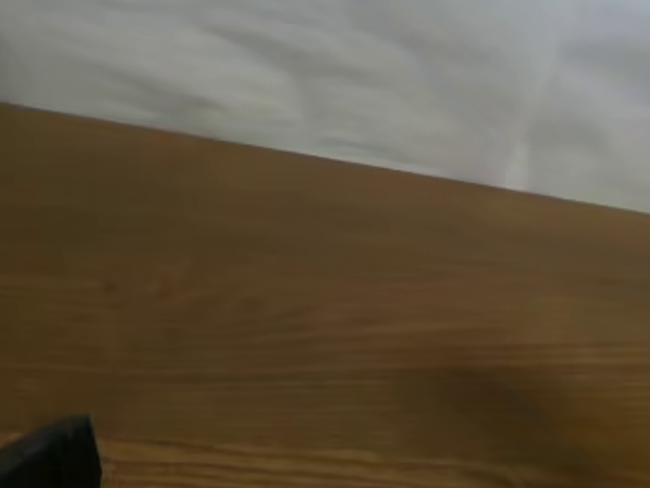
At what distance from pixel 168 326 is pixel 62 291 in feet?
0.234

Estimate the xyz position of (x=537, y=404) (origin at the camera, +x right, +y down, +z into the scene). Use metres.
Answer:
(0.137, 0.103, 0.369)

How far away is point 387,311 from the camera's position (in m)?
0.426

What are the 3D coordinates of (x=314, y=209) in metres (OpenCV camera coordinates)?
(-0.007, -0.031, 0.539)

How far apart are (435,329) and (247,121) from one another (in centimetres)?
32.1

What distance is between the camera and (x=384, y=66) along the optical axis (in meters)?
0.594

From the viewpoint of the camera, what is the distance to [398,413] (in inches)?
13.51

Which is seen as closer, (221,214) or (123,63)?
(221,214)

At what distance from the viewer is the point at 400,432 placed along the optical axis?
332mm

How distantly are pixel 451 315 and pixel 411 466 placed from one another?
0.486 feet

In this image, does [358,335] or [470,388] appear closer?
[470,388]

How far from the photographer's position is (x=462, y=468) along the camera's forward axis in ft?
1.041

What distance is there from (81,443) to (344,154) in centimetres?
56.6

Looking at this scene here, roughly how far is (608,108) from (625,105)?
0.019m

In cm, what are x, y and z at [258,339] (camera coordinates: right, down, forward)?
(-4.1, 6.0, 37.8)

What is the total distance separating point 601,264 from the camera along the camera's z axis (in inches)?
21.69

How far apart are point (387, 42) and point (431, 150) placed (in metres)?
0.128

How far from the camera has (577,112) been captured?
62.1 centimetres

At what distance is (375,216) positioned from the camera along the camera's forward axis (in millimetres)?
546

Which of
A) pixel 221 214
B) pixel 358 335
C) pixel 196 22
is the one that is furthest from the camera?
pixel 196 22

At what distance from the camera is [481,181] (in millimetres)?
666

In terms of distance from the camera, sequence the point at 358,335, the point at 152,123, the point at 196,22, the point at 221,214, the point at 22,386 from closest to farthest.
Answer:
the point at 22,386
the point at 358,335
the point at 221,214
the point at 196,22
the point at 152,123

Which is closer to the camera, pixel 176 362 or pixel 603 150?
pixel 176 362
